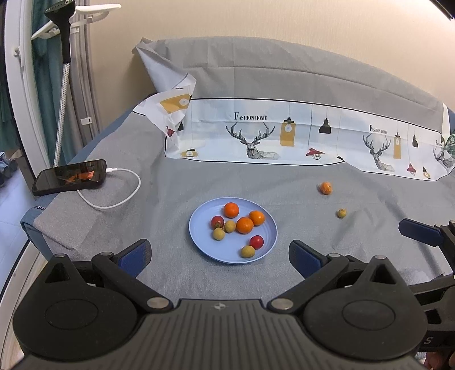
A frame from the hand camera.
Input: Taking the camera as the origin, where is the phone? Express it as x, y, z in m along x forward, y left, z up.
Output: 0.321, 0.279, 0.023
